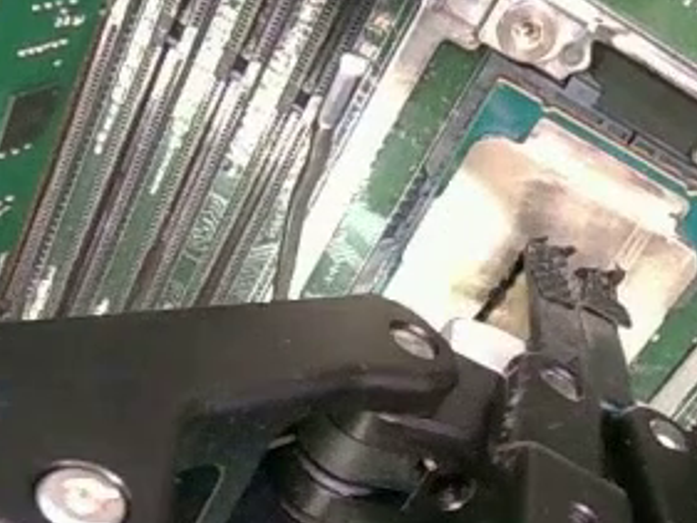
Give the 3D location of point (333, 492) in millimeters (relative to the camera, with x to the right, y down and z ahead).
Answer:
(-2, 25, 105)

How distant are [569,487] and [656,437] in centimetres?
3.4

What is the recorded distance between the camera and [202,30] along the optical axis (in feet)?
0.509

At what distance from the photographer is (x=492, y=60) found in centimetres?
14.9

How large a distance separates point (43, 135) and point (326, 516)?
0.264ft

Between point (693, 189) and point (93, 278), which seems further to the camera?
point (93, 278)

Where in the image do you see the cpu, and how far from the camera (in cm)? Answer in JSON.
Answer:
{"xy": [524, 194], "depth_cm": 15.4}

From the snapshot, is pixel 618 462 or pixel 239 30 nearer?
pixel 618 462

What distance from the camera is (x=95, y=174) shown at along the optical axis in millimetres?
167

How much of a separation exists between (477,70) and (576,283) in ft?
0.119

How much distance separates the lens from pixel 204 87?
15.9cm

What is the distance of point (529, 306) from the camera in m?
0.147

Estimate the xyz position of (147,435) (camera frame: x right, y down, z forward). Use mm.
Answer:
(-16, 14, 80)

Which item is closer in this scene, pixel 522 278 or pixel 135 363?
pixel 135 363

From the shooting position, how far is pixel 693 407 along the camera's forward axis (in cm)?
17.4

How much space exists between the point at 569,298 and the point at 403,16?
49 mm

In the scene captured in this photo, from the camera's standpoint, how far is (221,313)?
0.333ft

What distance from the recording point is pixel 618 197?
151mm
